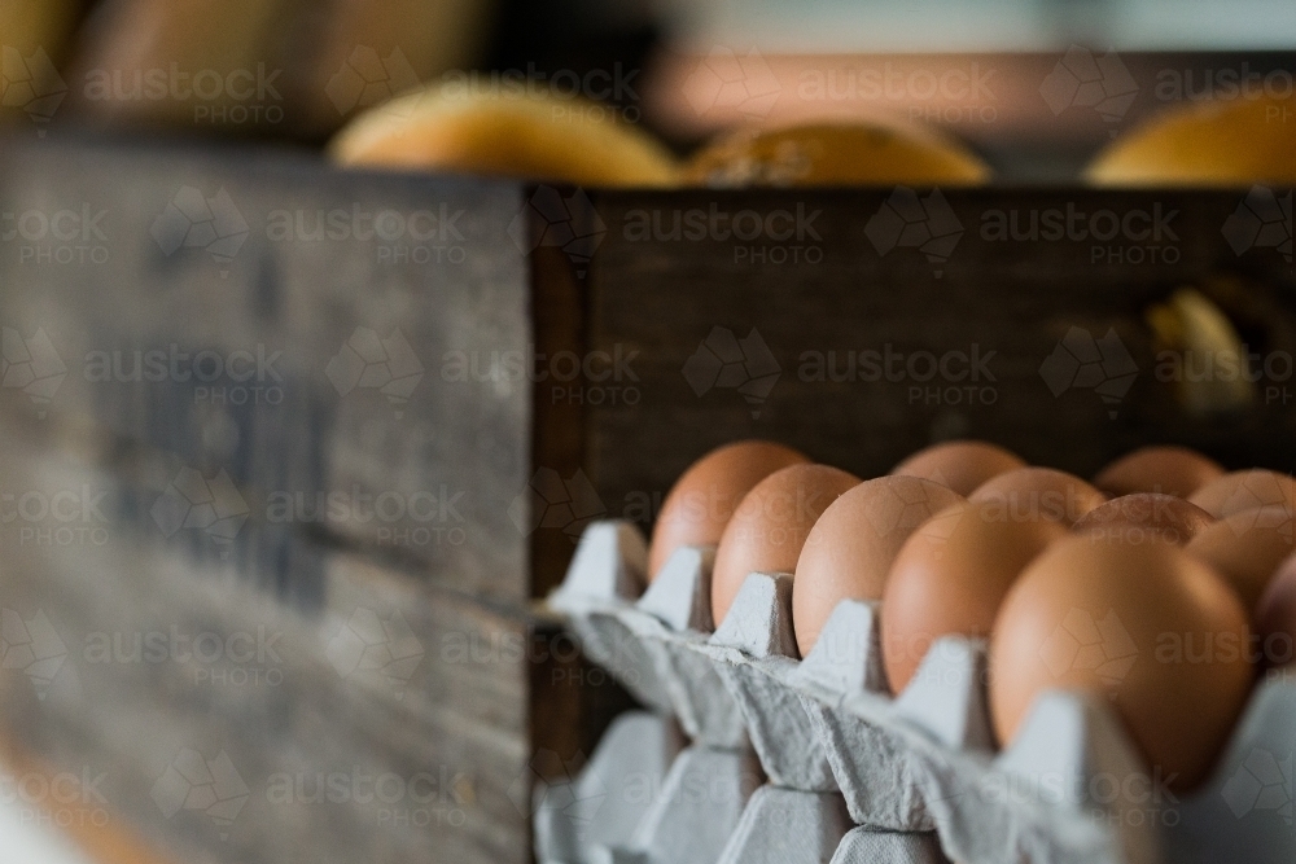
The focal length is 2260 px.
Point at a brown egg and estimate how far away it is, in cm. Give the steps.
Location: (1128, 647)
Edge pixels: (1006, 600), (1247, 693)
Apparent span = sqrt((1247 - 1006)**2 + (693 - 600)**2) = 258 px
Physical span ~ 4.5 cm
Distance = focal length * physical span / apparent span = 2260 * 4.5 / 258 = 39.4 cm
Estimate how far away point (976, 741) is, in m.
0.401
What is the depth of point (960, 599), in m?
0.416
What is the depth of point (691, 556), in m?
0.507
